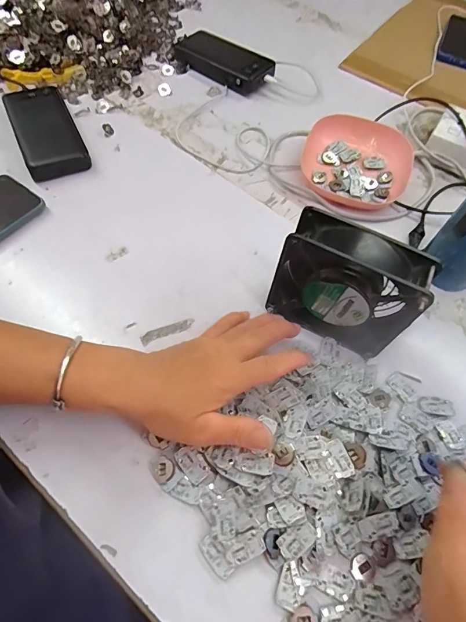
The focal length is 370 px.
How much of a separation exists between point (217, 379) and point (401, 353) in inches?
7.97

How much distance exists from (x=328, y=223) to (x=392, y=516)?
0.775 feet

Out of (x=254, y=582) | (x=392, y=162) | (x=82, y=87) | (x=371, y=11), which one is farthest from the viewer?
(x=371, y=11)

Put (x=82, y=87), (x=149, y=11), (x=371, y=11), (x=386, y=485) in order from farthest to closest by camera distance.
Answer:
(x=371, y=11) → (x=149, y=11) → (x=82, y=87) → (x=386, y=485)

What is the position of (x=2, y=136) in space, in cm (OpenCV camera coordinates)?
(-30.4, -22.9, 48.6)

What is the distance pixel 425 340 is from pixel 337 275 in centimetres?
15.1

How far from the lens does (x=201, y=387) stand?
284mm

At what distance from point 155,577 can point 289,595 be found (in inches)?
3.86

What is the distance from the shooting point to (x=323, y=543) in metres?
0.279

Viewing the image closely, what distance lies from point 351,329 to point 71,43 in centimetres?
59.1

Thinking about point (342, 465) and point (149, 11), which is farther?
point (149, 11)

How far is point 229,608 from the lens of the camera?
10.50 inches

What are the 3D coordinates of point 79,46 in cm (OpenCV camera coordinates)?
(-23.5, -40.5, 56.7)

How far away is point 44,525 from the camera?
10.32 inches

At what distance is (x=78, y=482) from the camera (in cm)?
29.8

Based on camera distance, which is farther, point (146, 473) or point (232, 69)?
point (232, 69)

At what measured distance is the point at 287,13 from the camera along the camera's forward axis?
72.2cm

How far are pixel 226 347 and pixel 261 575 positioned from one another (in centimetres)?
17.1

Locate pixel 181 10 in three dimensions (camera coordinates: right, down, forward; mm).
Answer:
(-97, -566, 698)

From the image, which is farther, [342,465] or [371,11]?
[371,11]

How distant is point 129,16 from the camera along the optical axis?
63.2 cm

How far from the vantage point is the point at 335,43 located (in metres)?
0.688

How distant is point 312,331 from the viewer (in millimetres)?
377
